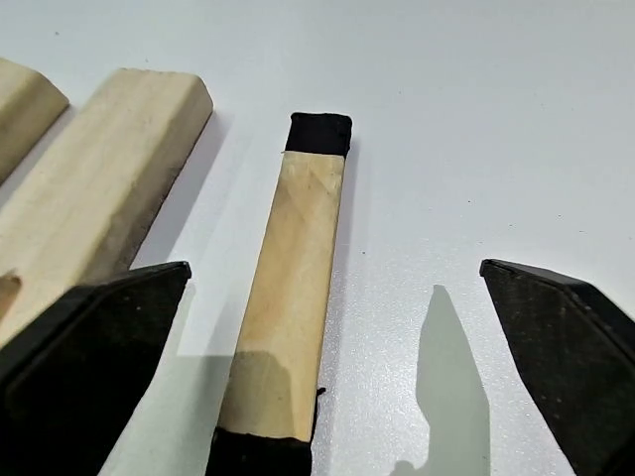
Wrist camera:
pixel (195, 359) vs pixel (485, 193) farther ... Pixel (485, 193).
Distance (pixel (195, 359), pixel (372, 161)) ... 4.3in.
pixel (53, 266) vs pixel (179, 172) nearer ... Pixel (53, 266).
